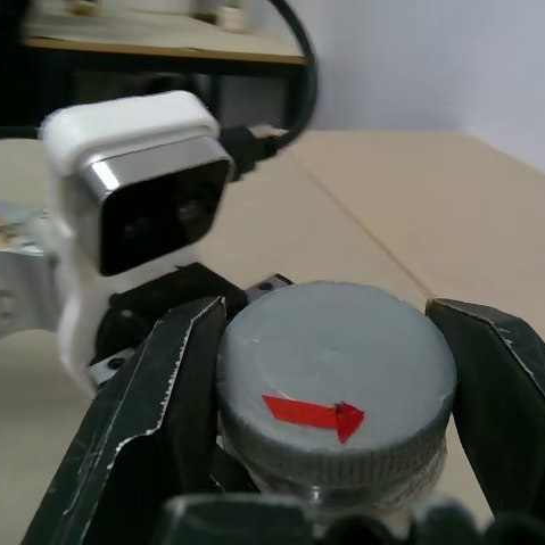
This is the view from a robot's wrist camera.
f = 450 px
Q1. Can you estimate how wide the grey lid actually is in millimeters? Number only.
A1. 42

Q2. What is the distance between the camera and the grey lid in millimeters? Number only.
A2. 86

